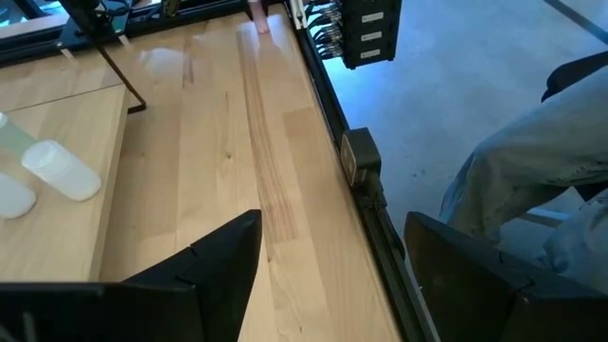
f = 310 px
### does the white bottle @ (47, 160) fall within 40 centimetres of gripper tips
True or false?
true

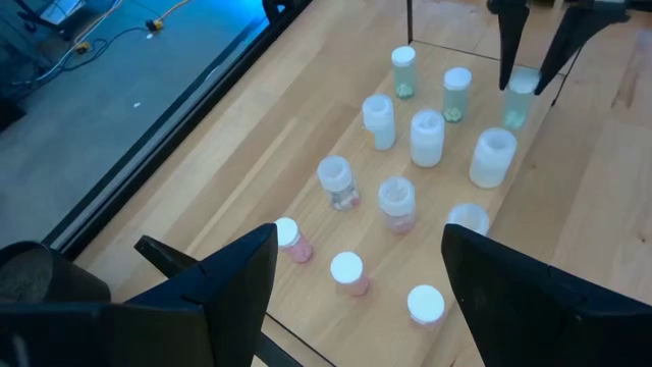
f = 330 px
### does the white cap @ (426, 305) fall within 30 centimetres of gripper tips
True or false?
true

